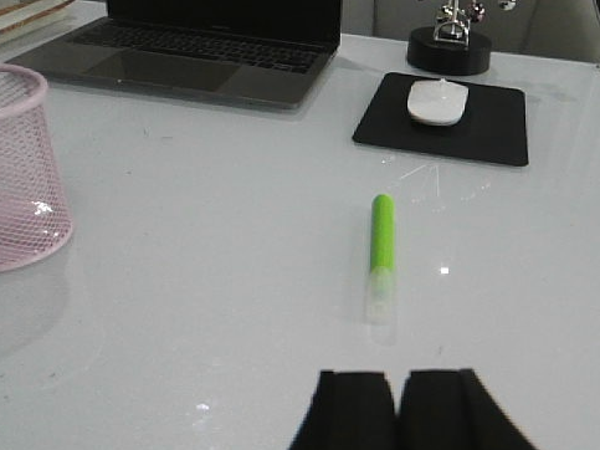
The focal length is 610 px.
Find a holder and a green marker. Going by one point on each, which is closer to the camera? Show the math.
Holder: pixel (20, 165), depth ≈ 34.9 cm
Green marker: pixel (383, 249), depth ≈ 40.2 cm
Depths: 34.9 < 40.2
Answer: holder
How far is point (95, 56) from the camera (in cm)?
66.2
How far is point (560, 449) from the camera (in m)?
0.30
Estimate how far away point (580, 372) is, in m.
0.34
